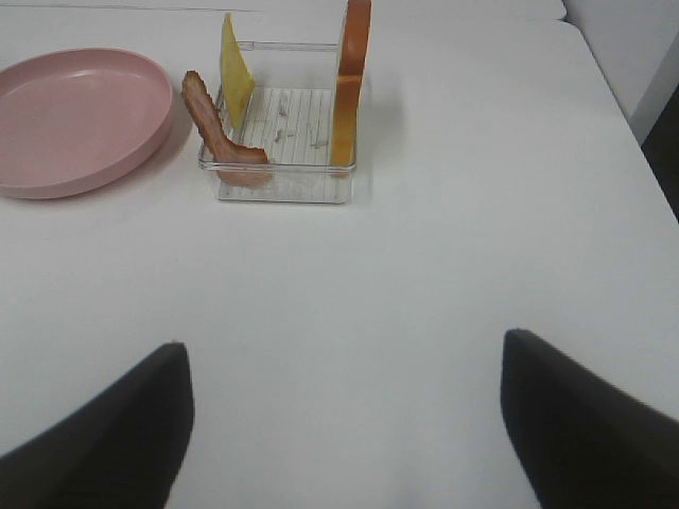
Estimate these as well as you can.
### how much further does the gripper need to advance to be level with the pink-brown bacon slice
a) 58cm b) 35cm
b

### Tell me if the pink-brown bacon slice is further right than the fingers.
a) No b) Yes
a

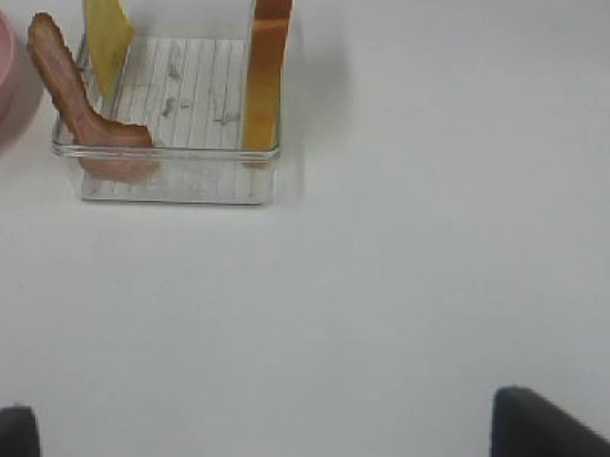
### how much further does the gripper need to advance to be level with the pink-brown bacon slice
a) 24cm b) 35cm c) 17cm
b

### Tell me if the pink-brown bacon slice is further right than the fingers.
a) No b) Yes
a

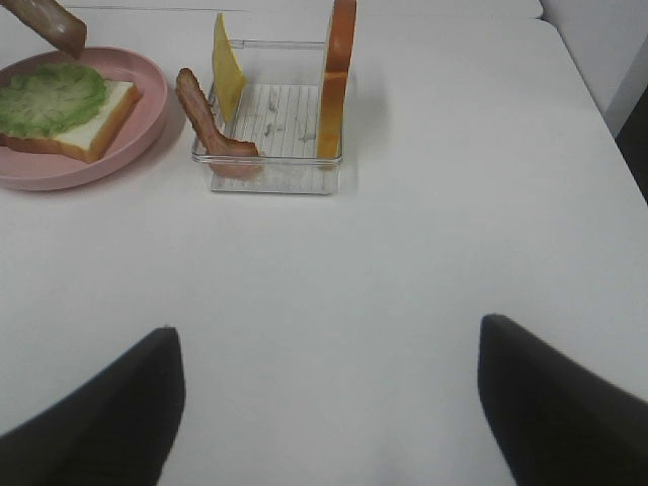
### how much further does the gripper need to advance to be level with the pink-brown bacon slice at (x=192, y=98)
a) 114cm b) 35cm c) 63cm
b

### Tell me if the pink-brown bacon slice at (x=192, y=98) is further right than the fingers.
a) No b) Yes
a

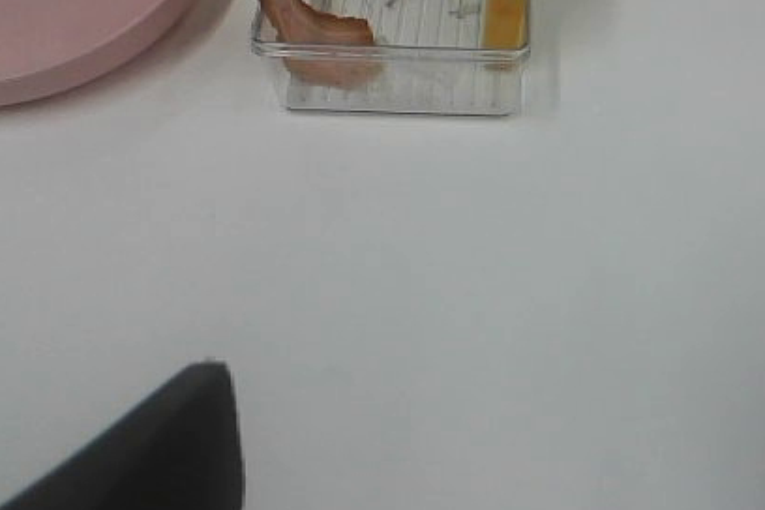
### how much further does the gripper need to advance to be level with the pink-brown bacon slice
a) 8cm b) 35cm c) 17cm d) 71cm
b

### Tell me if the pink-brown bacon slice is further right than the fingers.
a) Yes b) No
b

